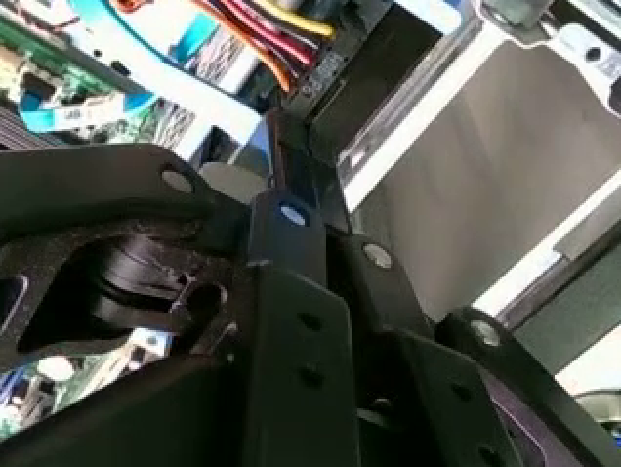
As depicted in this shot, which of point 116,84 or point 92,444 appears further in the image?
point 116,84

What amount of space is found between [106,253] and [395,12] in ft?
0.280

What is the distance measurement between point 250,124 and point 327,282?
0.187ft

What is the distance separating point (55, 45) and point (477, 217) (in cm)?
18.3

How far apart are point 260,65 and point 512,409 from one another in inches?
3.75

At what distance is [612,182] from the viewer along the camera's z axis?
17.1 cm

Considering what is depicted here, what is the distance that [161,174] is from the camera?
11.3cm

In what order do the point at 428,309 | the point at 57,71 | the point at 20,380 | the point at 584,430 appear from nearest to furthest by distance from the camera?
the point at 584,430 → the point at 428,309 → the point at 57,71 → the point at 20,380

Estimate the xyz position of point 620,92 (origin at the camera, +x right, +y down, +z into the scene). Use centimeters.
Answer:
(6.3, -2.9, 16.4)

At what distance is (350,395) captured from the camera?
0.283 feet

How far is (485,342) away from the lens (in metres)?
0.121

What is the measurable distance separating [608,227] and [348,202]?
57 millimetres

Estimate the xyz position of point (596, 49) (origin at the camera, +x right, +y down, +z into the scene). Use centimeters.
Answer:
(5.8, -3.8, 16.2)

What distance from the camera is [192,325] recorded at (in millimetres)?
113

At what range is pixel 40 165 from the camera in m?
0.099

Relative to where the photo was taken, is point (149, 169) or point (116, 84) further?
point (116, 84)

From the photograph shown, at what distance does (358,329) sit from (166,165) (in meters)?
0.038

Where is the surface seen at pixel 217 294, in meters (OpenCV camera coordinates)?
(-0.014, 0.009, 0.114)

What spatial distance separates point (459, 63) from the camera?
6.59 inches

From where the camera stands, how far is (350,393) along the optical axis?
0.087m

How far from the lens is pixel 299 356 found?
88 millimetres

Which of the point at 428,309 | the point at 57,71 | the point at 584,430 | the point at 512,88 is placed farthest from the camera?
the point at 57,71

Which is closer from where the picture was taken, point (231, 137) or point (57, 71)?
point (231, 137)
